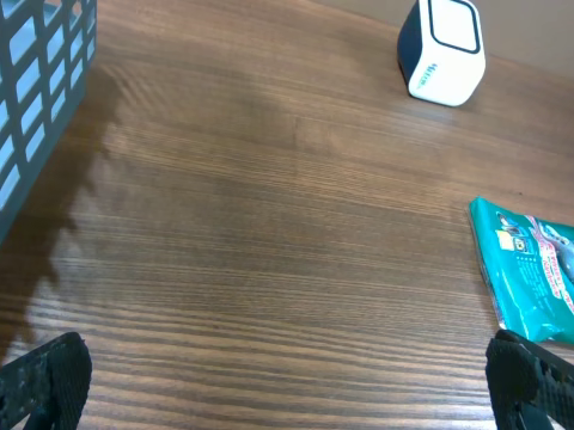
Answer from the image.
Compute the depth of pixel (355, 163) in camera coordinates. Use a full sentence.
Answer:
Looking through the camera, pixel (355, 163) is about 38.2cm away.
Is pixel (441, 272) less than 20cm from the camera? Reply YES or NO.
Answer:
NO
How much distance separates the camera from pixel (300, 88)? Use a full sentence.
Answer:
The camera sees pixel (300, 88) at a depth of 42.9cm.
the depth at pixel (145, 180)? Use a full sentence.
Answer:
The estimated depth of pixel (145, 180) from the camera is 29.9cm.
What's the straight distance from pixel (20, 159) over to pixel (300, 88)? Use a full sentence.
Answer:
Measured point to point, pixel (20, 159) and pixel (300, 88) are 28.8cm apart.
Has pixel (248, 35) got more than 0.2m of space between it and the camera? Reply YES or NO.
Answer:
YES
